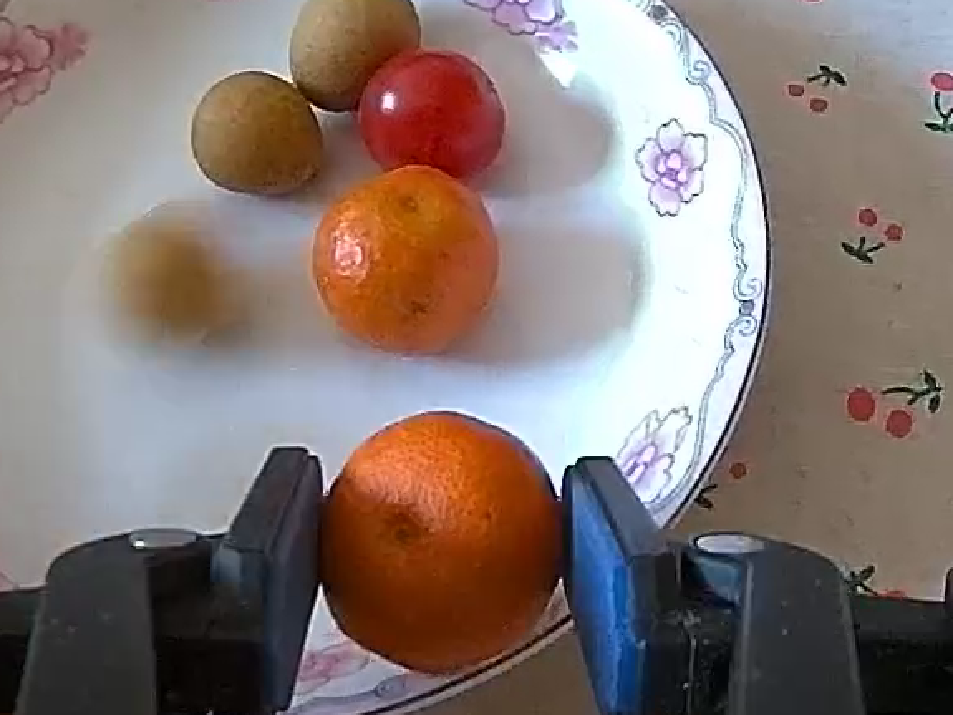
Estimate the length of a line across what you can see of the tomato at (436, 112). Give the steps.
Real span ~ 3.0 cm
Edges: (358, 100), (505, 124)
Span in pixels = sqrt((505 - 358)**2 + (124 - 100)**2) = 149 px
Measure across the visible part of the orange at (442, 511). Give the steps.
Real span ~ 3.0 cm
Edges: (442, 412), (442, 672)
Span in pixels = 672 - 412 = 260 px
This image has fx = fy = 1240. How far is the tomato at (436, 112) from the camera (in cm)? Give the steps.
Distance from the camera = focal length * real span / span in pixels = 1240 * 3.0 / 149 = 25.0 cm
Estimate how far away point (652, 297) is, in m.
0.225
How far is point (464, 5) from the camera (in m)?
0.268
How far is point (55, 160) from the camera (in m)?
0.262
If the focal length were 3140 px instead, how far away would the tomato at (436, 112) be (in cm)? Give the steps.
Distance from the camera = focal length * real span / span in pixels = 3140 * 3.0 / 149 = 63.2 cm
